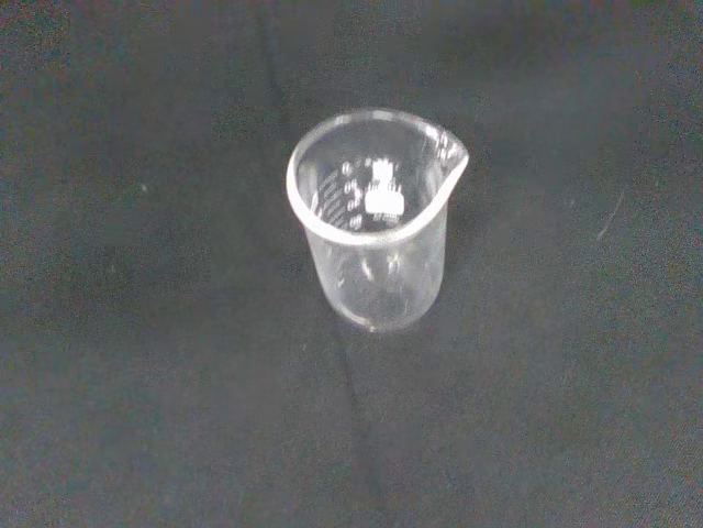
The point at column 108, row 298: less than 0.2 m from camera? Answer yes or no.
No

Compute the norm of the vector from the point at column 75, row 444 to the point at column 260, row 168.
Best guess: 0.144 m.

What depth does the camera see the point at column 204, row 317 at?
Looks like 0.283 m.

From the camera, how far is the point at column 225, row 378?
Looks like 0.269 m.

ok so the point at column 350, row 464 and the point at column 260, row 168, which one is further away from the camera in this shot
The point at column 260, row 168 is farther.

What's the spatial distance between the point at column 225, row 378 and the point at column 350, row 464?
It's about 0.061 m.

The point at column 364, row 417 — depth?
About 0.256 m from the camera.

